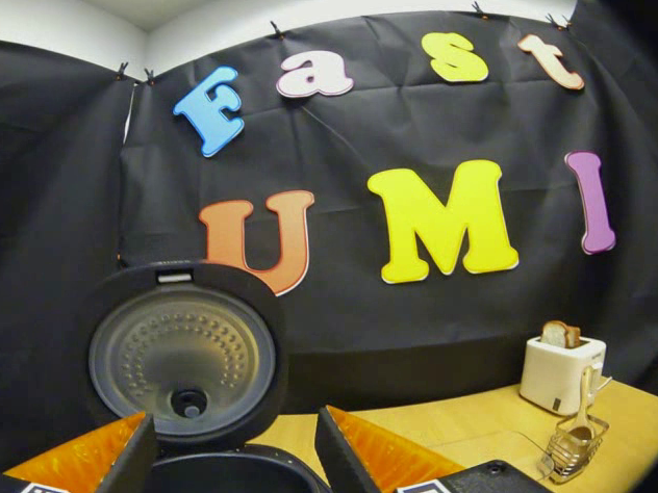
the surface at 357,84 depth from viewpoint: 75.9 centimetres
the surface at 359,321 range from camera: 67.6 centimetres
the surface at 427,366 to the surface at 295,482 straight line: 49.1 centimetres
